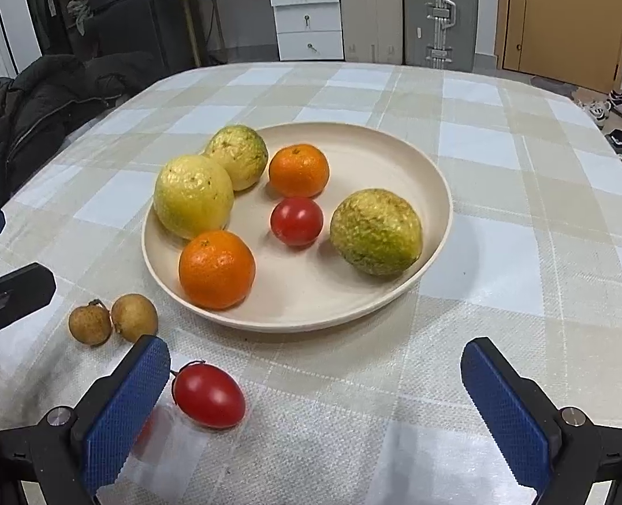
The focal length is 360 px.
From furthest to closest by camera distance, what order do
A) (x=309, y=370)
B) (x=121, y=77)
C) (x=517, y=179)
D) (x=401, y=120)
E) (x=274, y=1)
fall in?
1. (x=274, y=1)
2. (x=121, y=77)
3. (x=401, y=120)
4. (x=517, y=179)
5. (x=309, y=370)

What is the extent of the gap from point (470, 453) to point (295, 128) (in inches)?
10.86

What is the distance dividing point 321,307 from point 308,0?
1.711m

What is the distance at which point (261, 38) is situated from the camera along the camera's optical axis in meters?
1.874

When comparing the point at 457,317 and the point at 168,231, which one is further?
the point at 168,231

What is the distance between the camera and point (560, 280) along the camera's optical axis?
18.7 centimetres

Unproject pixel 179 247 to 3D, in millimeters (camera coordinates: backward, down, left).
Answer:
(-234, -3, 91)

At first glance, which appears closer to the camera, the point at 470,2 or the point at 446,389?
the point at 446,389

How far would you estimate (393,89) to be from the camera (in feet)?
1.325

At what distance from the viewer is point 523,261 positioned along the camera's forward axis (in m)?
0.201

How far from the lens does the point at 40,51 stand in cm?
184.7

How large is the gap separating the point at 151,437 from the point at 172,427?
0.013m

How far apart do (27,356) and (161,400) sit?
12.4 centimetres

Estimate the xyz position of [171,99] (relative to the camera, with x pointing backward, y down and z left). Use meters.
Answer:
(-0.491, -0.240, 0.221)

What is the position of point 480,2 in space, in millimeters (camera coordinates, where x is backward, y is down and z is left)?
(-1321, -1275, -866)

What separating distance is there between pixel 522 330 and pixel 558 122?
1.033 feet

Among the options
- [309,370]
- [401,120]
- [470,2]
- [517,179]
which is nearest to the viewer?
[309,370]

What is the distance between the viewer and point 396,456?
0.136 m

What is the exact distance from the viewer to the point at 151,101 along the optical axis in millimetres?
503

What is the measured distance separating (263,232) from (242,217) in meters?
0.025

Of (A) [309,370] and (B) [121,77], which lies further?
(B) [121,77]

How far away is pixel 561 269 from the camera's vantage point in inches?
7.57

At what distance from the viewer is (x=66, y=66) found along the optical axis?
684 millimetres
